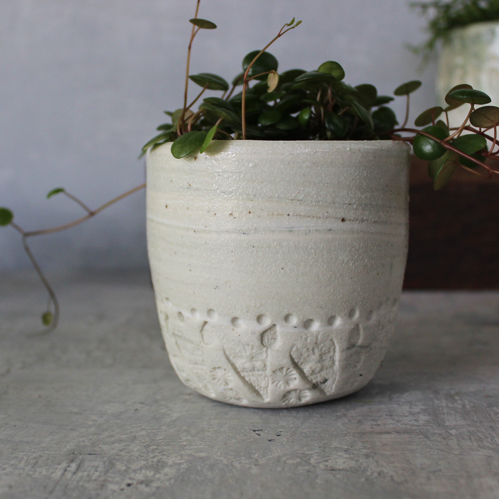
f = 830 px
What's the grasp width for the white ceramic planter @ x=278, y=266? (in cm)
10.0 cm.
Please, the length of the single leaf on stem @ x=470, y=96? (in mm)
15 mm.
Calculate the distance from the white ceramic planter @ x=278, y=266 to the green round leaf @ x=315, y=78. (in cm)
7.0 cm.
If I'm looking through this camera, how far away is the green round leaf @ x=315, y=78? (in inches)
12.0 in.
